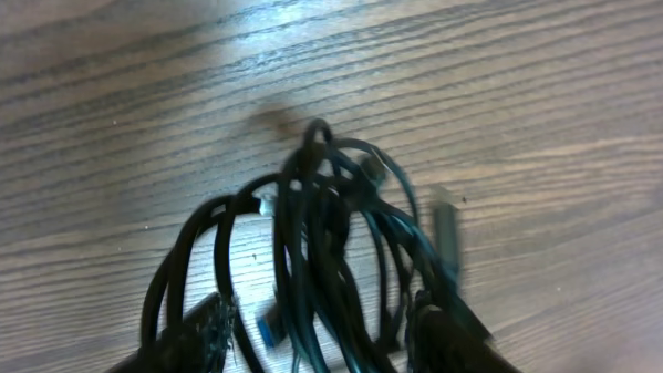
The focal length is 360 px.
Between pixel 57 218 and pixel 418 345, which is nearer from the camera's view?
pixel 418 345

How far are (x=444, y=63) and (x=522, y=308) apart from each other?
9.48 inches

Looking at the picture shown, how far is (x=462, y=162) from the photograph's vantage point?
0.240 m

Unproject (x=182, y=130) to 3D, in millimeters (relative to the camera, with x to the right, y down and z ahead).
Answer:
(-75, -28, 179)

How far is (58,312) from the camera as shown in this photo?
0.198 meters

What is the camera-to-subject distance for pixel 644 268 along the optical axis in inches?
14.13

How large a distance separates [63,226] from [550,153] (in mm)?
309

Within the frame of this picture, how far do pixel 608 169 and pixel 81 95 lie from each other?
1.168ft

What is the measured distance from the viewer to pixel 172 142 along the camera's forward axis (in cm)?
18.0

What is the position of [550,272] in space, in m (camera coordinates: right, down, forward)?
(0.192, 0.076, 0.316)

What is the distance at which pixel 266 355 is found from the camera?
0.258m

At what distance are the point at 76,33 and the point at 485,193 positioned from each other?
0.830 ft

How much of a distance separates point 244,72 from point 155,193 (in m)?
0.079

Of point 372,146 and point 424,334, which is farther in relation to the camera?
point 372,146

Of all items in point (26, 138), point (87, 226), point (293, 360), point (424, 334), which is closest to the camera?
point (424, 334)

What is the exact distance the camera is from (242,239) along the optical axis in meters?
0.214

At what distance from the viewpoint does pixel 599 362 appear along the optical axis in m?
0.410

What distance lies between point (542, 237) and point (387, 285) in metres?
0.138

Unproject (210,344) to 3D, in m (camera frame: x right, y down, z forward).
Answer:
(-0.028, 0.036, 0.081)

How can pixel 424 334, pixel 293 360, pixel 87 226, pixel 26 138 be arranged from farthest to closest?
pixel 293 360, pixel 87 226, pixel 26 138, pixel 424 334

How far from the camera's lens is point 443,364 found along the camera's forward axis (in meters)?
0.073

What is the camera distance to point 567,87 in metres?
0.241

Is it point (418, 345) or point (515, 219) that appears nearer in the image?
point (418, 345)
